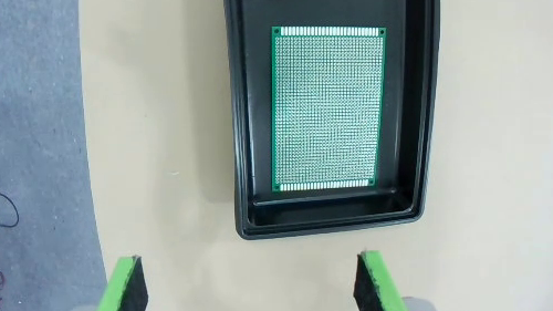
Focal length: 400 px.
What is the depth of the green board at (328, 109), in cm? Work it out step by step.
Physical size: about 7.9 cm
Edge pixels: (272, 109), (381, 109)
Size in the image = 381 - 272 = 109 px
Depth = focal length * physical size / size in the image = 400 * 7.9 / 109 = 29.0 cm
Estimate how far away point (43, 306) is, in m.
1.41
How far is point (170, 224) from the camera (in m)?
0.30
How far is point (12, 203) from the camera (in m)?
1.24
